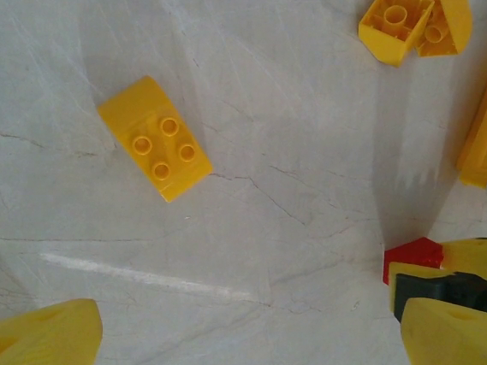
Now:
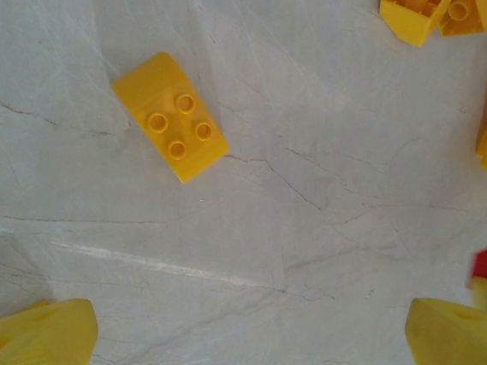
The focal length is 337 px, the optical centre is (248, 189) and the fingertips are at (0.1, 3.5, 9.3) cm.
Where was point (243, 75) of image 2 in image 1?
[227, 97]
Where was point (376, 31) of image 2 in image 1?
[355, 52]
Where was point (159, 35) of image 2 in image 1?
[144, 60]
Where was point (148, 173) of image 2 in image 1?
[133, 193]
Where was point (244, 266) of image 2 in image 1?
[230, 281]
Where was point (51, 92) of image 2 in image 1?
[38, 116]
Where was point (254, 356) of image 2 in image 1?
out of view
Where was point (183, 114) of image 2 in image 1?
[167, 136]
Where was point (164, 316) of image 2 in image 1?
[151, 332]
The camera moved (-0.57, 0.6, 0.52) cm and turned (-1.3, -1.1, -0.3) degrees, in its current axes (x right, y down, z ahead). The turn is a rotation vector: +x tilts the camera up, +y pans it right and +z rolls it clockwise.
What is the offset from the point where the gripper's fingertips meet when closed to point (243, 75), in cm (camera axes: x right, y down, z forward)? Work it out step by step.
In image 1: (227, 97)
Lens distortion: small
Without the rotation = (227, 97) rotated by (1.3, 1.1, 0.3) degrees = (234, 89)
Disparity in y = 89 - 75 = 14 px
Pixels from centre = 89 - 189 = -100 px
Depth = (focal length * move down - pixels from centre * move ahead) / disparity = (337 * 0.6 - (-100) * 0.52) / 14 = (202.2 - (-52)) / 14 = 254.2 / 14 = 18.2 cm
Right of the camera = (x - centre x) * depth / focal length = (243 - 248) * 18.2 / 337 = -0.3 cm
Down from the camera = (y - centre y) * depth / focal length = (75 - 189) * 18.2 / 337 = -6.2 cm
From the fingertips = (right, down, depth) - fingertips = (-0.3, -6.2, 18.2) - (0.1, 3.5, 9.3) = (-0.4, -9.7, 8.9) cm
Between the fingers? no
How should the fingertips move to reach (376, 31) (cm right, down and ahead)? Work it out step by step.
In image 1: (355, 52)
Lens distortion: small
Without the rotation = (355, 52) rotated by (1.3, 1.1, 0.3) degrees = (364, 43)
Disparity in x = 364 - 376 = -12 px
Pixels from centre = 364 - 248 = 116 px
Depth = (focal length * move right - pixels from centre * move ahead) / disparity = (337 * (-0.57) - 116 * 0.52) / (-12) = (-192.09 - 60.32) / (-12) = -252.41 / (-12) = 21.0 cm
Right of the camera ~ 8.0 cm
Down from the camera ~ -10.0 cm
From the fingertips = (right, down, depth) - fingertips = (8.0, -10.0, 21.0) - (0.1, 3.5, 9.3) = (7.9, -13.5, 11.7) cm
Between the fingers? no
